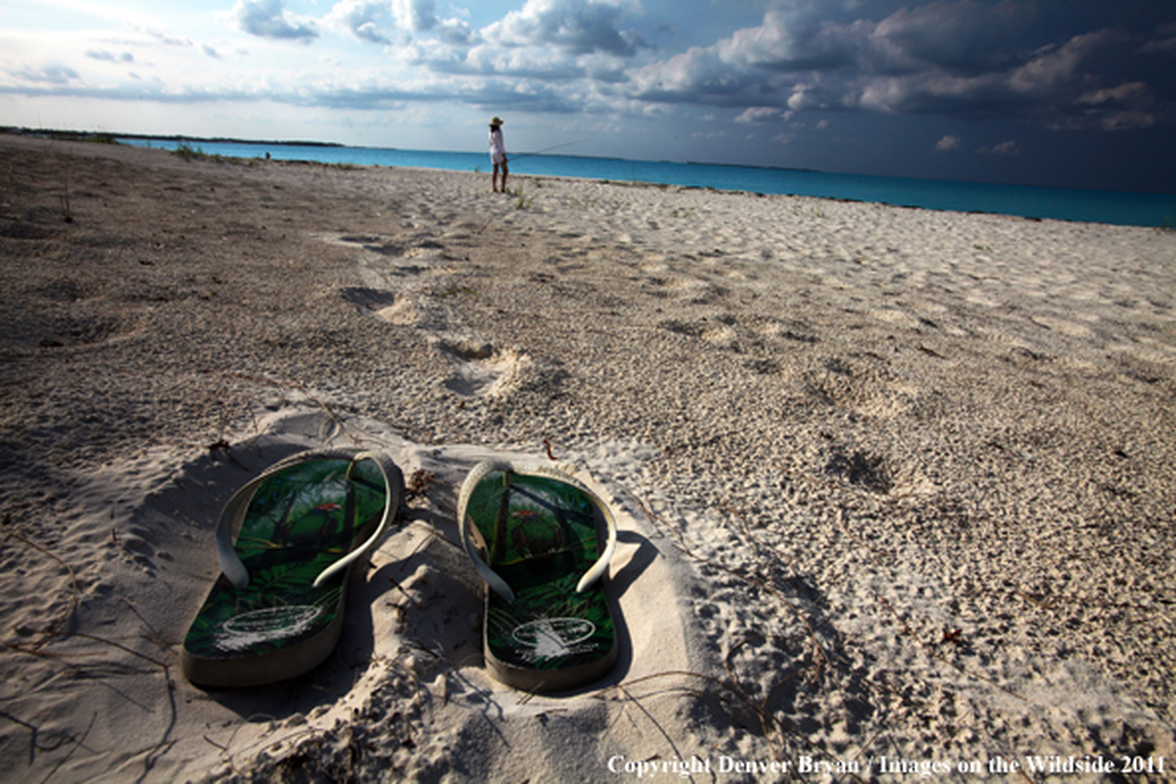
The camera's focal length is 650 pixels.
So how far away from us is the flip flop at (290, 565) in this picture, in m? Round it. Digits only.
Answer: 0.45
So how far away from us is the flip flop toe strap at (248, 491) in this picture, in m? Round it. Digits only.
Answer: 0.45
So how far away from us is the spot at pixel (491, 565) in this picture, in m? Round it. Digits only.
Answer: 0.46
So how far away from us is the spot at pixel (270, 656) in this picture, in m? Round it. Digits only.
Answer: 0.37
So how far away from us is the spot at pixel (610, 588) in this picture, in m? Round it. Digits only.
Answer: 0.45
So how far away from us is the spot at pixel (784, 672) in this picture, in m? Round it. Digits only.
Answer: 0.38
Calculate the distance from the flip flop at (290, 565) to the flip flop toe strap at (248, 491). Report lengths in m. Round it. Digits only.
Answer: 0.06
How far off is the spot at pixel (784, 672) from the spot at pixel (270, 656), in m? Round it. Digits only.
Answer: 0.30
